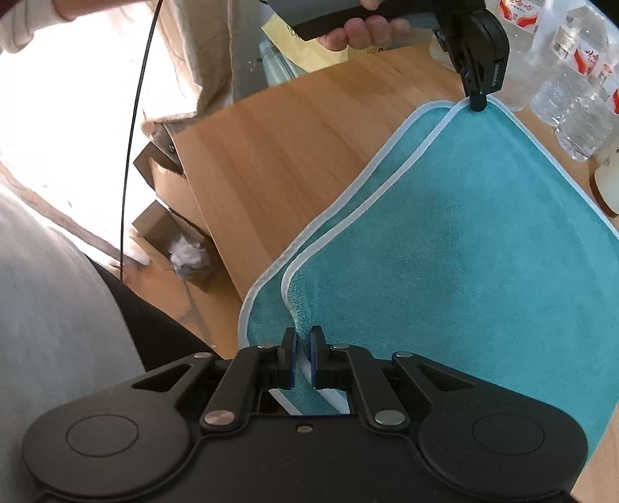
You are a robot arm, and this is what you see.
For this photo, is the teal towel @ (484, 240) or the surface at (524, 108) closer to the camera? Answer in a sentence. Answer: Looking at the teal towel @ (484, 240) and the surface at (524, 108), what sits nearer the lens is the teal towel @ (484, 240).
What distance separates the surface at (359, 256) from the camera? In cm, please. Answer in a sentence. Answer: The camera is separated from the surface at (359, 256) by 19.7 cm.
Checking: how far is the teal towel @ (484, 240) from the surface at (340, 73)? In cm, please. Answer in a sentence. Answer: The estimated distance from the surface at (340, 73) to the teal towel @ (484, 240) is 23.8 cm.
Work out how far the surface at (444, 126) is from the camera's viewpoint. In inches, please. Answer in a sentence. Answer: Relative to the camera, the surface at (444, 126) sits at a depth of 9.1 in.
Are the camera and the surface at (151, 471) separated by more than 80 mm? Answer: No.
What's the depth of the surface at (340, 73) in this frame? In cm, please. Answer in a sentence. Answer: Looking through the camera, the surface at (340, 73) is about 27.4 cm away.
